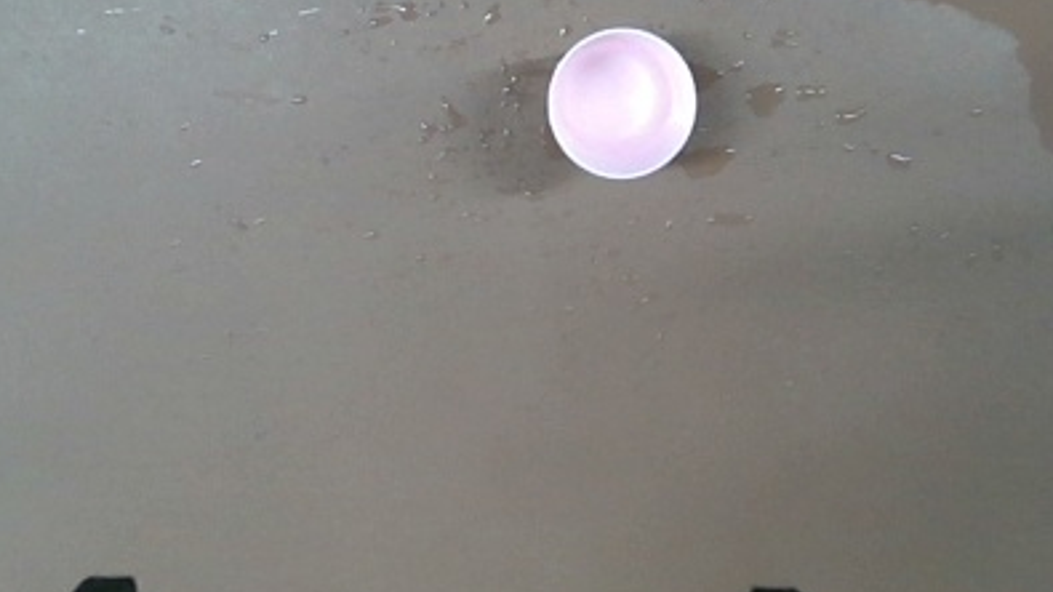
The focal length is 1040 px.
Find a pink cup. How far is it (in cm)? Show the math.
Pixel: (622, 94)
Opposite edges: (621, 28), (621, 177)
Size in the image = 177 - 28 = 149 px
Physical size ≈ 8.2 cm
Depth = focal length · physical size / size in the image = 1040 · 8.2 / 149 = 57.2 cm
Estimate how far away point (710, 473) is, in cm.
66.4
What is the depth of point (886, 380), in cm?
65.0
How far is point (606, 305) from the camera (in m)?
0.64
